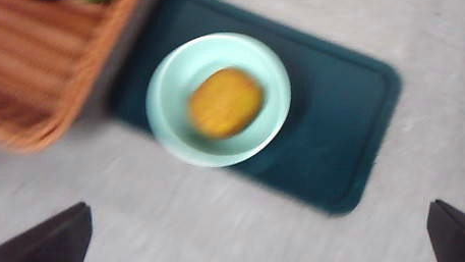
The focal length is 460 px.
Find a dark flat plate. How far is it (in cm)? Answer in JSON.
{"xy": [343, 118], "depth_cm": 45.2}
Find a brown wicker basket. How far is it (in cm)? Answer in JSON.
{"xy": [22, 15], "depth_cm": 48.3}
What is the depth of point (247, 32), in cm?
48.1
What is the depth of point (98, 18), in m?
0.479
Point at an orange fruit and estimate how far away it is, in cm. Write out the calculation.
Position in the image: (226, 102)
Edge pixels: (197, 131), (252, 76)
Size in the image = sqrt((252 - 197)^2 + (131 - 76)^2) = 78 px
Real size: about 7.2 cm
Depth = focal length * real size / size in the image = 460 * 7.2 / 78 = 42.5 cm
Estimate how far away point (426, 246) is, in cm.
42.2
